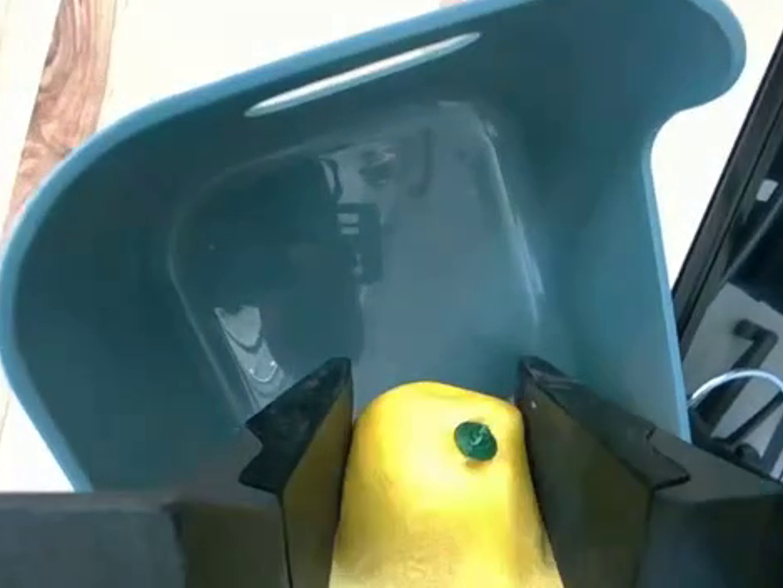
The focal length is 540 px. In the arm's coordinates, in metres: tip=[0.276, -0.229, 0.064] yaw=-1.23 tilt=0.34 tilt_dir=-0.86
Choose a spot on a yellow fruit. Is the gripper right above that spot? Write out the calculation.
Yellow fruit: pixel (439, 528)
Spot straight below the gripper: (438, 386)
Offset right in the image ≈ -0.013 m
Offset up in the image ≈ -0.009 m
Image right, in the arm's axes = (cos(yaw), sin(yaw)) = (cos(-1.23), sin(-1.23)) = (0.334, -0.942)
Image up, in the arm's axes = (-sin(yaw), cos(yaw)) = (0.942, 0.334)
Move = offset right × image right + offset up × image up = -0.013 × (0.334, -0.942) + (-0.009) × (0.942, 0.334) = (-0.013, 0.009) m
Goal = tip + move = (0.276, -0.229) + (-0.013, 0.009) = (0.263, -0.220) m
Length of the move = √((-0.013)² + 0.009²) = 0.016 m
Lined up (within 0.02 m)? 0.016 < 0.02, so yes
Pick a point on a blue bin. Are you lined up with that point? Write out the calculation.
Blue bin: pixel (376, 204)
Spot straight below the gripper: (438, 386)
Offset right in the image ≈ 0.008 m, after correcting for the viewing angle (in raw pixels, the point is left of the landing spot)
Offset up in the image ≈ 0.032 m
Image right, in the arm's axes = (cos(yaw), sin(yaw)) = (cos(-1.23), sin(-1.23)) = (0.334, -0.942)
Image up, in the arm's axes = (-sin(yaw), cos(yaw)) = (0.942, 0.334)
Move = offset right × image right + offset up × image up = 0.008 × (0.334, -0.942) + 0.032 × (0.942, 0.334) = (0.033, 0.003) m
Goal = tip + move = (0.276, -0.229) + (0.033, 0.003) = (0.309, -0.226) m
Length of the move = √(0.033² + 0.003²) = 0.033 m
Lined up (within 0.02 m)? 0.033 ≥ 0.02, so no
